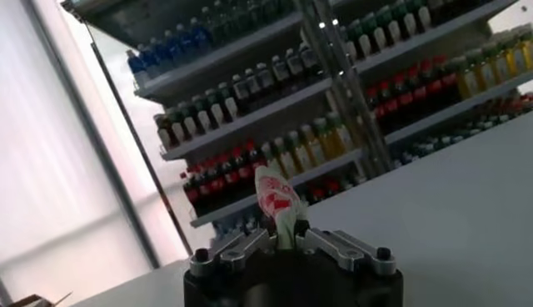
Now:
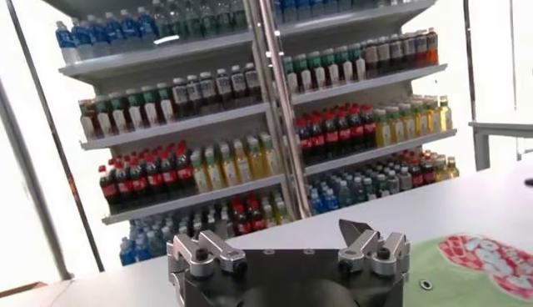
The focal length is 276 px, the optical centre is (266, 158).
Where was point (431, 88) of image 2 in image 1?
[519, 20]
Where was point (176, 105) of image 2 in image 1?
[239, 101]
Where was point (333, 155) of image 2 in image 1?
[410, 118]
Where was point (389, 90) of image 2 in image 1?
[461, 38]
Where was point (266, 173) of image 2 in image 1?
[340, 150]
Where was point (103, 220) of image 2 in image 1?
[192, 223]
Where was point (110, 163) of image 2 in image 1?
[188, 170]
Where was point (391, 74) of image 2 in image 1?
[461, 15]
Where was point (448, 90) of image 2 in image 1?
out of view
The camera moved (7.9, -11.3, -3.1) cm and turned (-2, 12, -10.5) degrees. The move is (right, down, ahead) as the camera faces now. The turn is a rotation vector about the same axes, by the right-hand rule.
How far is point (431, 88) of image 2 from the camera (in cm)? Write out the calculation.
Match in image 1: (519, 20)
Lens distortion: small
With the camera's turn undone = (519, 20) rotated by (2, -12, 10.5) degrees = (449, 67)
Disparity in y = 67 - 88 = -21 px
Pixels from centre = 67 - 158 = -91 px
Depth = (focal length * move down - pixels from centre * move ahead) / disparity = (276 * (-11.3) - (-91) * (-3.1)) / (-21) = (-3118.8 - 282.1) / (-21) = -3400.9 / (-21) = 161.9 cm
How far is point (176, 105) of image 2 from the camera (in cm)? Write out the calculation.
Match in image 1: (239, 101)
Lens distortion: small
With the camera's turn undone = (239, 101) rotated by (2, -12, 10.5) degrees = (191, 79)
Disparity in y = 79 - 105 = -26 px
Pixels from centre = 79 - 158 = -79 px
Depth = (focal length * move down - pixels from centre * move ahead) / disparity = (276 * (-11.3) - (-79) * (-3.1)) / (-26) = (-3118.8 - 244.9) / (-26) = -3363.7 / (-26) = 129.4 cm
